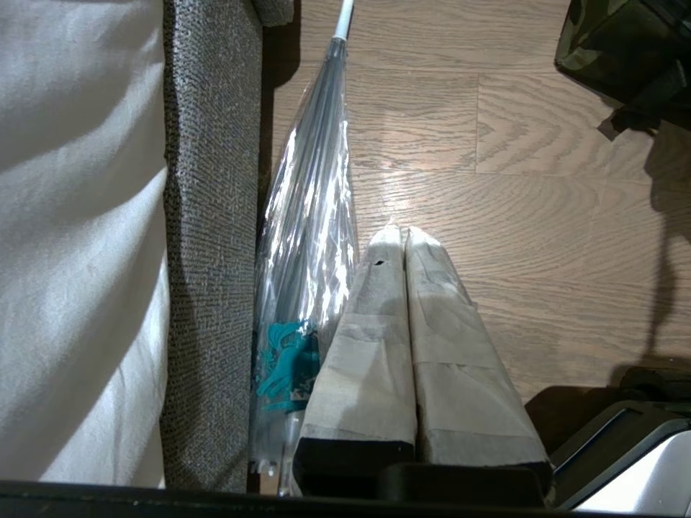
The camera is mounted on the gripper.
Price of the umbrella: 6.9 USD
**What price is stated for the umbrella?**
The stated price of the umbrella is 6.9 USD.

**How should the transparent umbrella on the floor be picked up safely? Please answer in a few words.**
Gently, without bending its ribs

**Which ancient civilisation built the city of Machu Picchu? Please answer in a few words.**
The Inca civilisation

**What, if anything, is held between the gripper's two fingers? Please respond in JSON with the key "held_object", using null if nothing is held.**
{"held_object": null}

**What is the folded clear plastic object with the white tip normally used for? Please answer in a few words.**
Keeping rain off a person

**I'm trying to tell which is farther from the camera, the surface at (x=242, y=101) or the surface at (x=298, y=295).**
The surface at (x=298, y=295).

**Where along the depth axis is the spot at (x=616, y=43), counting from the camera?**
About 20 inches.

